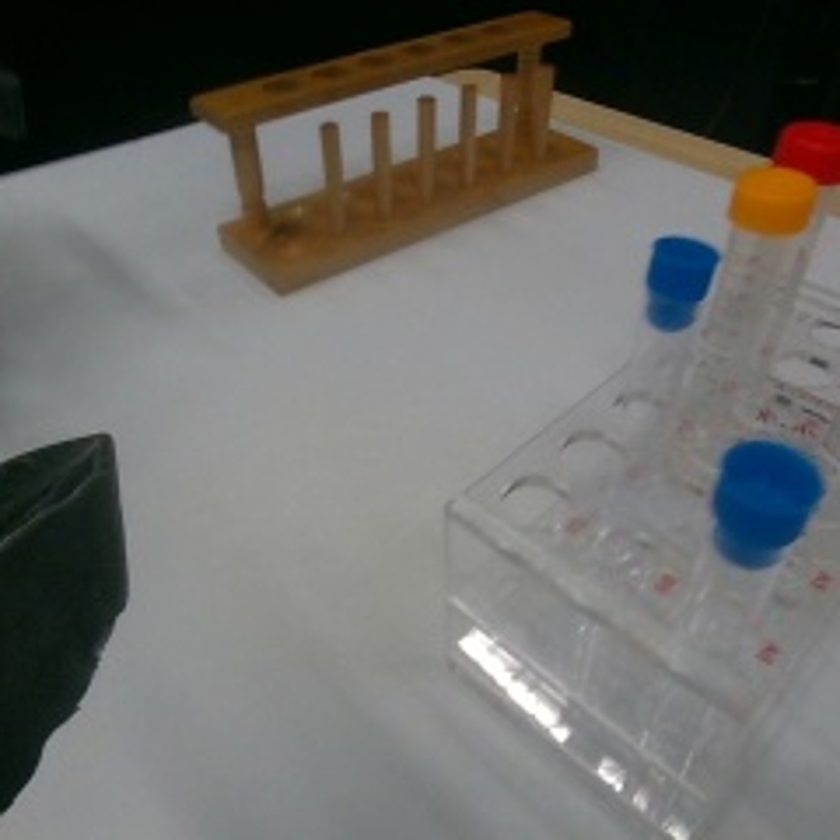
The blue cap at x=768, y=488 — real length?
Approx. 0.021 m.

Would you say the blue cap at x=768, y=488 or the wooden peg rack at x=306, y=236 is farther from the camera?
The wooden peg rack.

